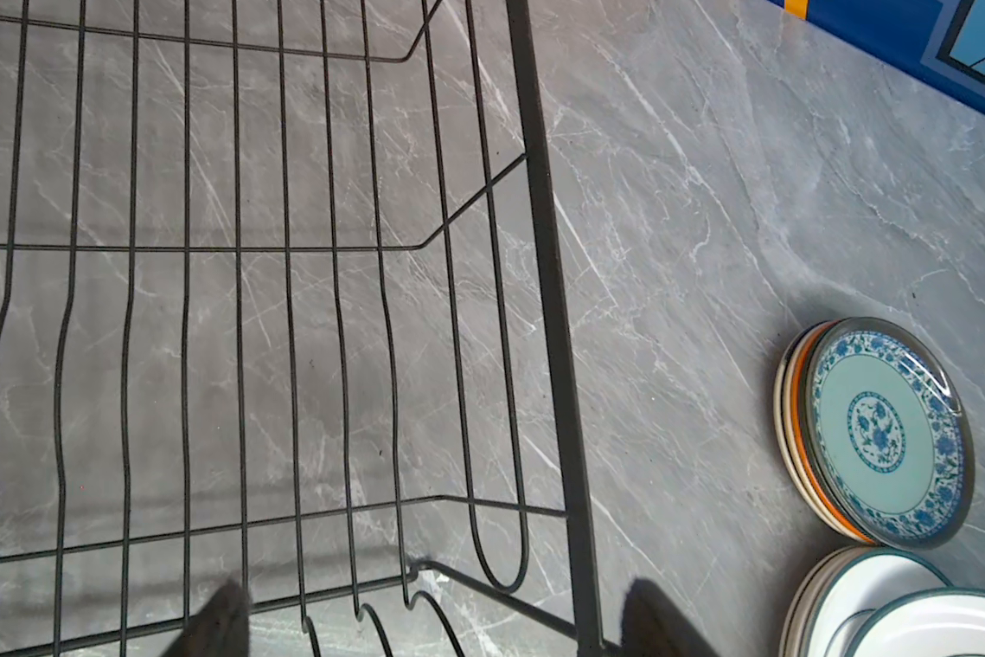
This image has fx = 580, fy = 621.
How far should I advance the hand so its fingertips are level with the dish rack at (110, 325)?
20.2 centimetres.
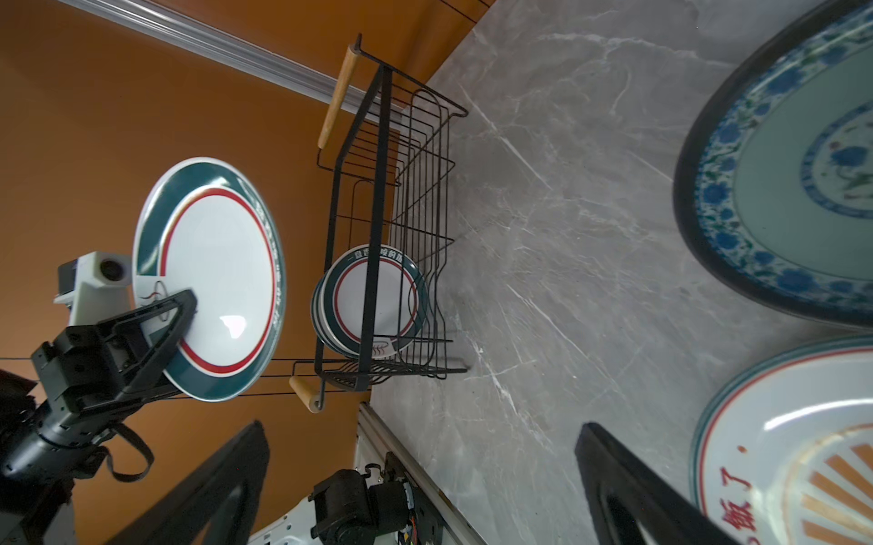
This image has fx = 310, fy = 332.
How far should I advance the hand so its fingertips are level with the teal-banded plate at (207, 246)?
17.8 centimetres.
